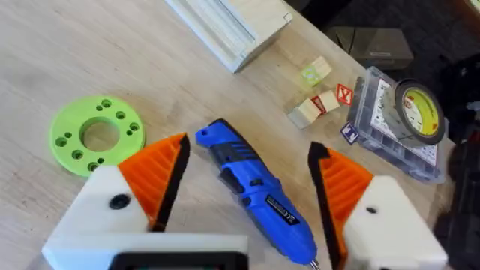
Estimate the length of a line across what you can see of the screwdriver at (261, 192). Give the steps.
Real span ≈ 5.2 cm
Opposite edges: (243, 206), (278, 179)
Span in pixels = sqrt((278 - 243)^2 + (206 - 179)^2) = 44 px
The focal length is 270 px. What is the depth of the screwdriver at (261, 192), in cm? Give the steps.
Depth = focal length * real span / span in pixels = 270 * 5.2 / 44 = 31.9 cm
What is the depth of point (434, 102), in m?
0.46
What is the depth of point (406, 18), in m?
2.20
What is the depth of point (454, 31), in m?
2.44
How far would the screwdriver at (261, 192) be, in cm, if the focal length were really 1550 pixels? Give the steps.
Depth = focal length * real span / span in pixels = 1550 * 5.2 / 44 = 183.2 cm
